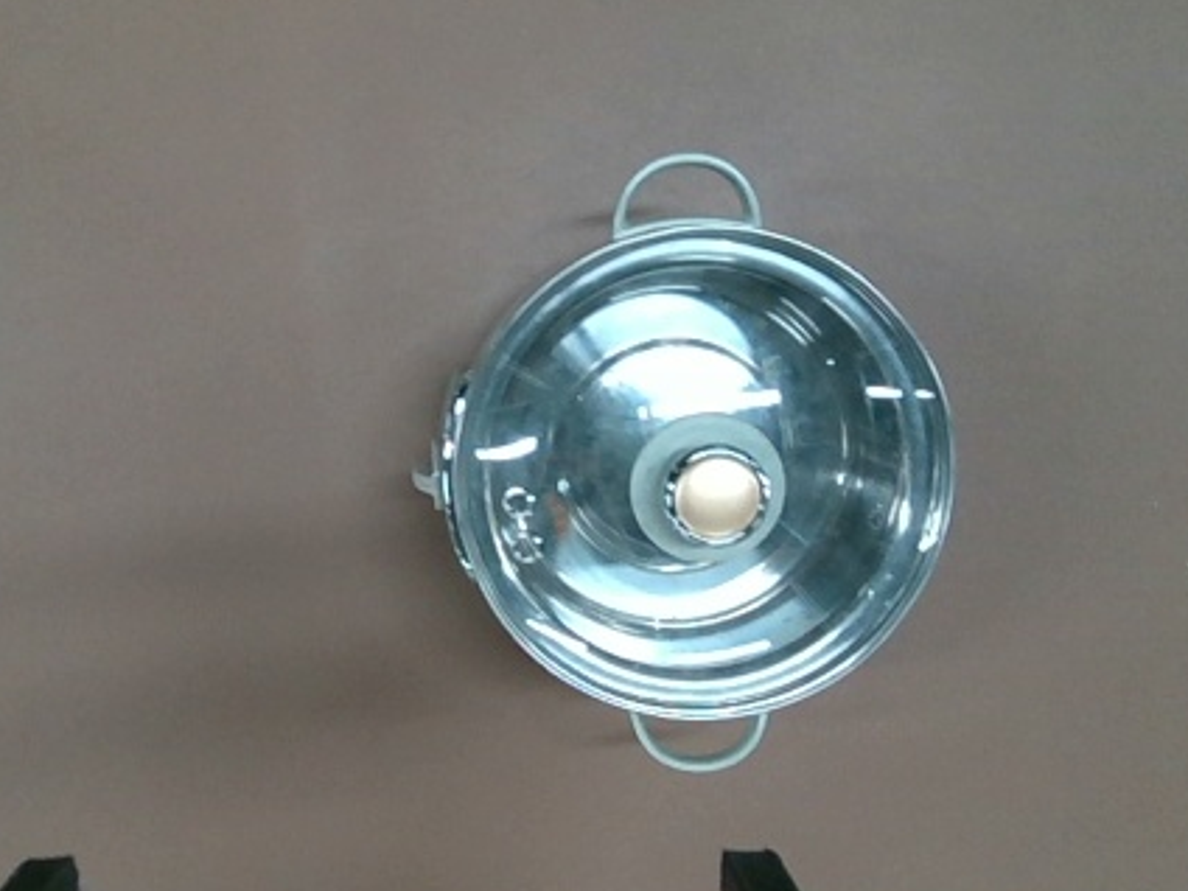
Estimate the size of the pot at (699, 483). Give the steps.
True span ≈ 24.3 cm
Edges: (533, 657), (870, 285)
Span in pixels = √((870 - 533)² + (657 - 285)²) = 502 px
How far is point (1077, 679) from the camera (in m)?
0.662
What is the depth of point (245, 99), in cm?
64.2
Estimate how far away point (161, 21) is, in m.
0.638
